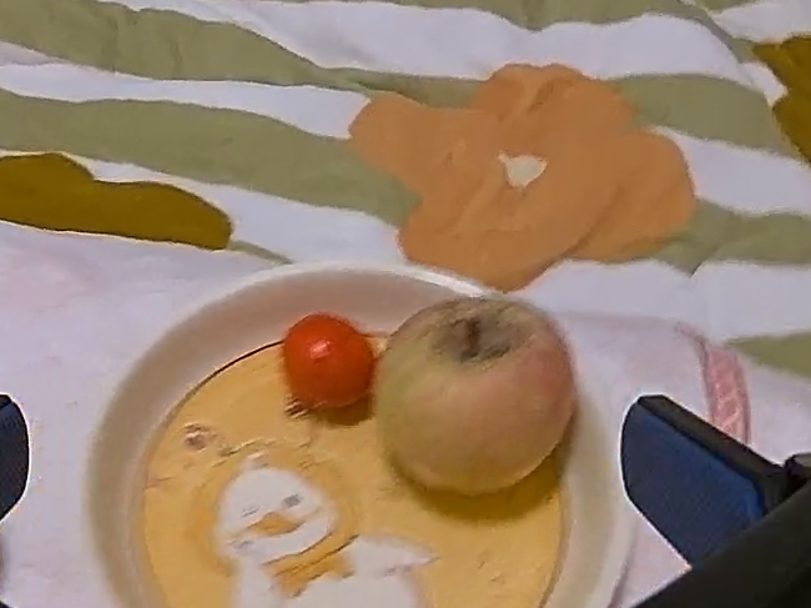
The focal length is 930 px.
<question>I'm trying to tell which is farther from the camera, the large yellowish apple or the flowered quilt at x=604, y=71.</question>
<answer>the flowered quilt</answer>
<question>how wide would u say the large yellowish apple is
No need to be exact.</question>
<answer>70 millimeters</answer>
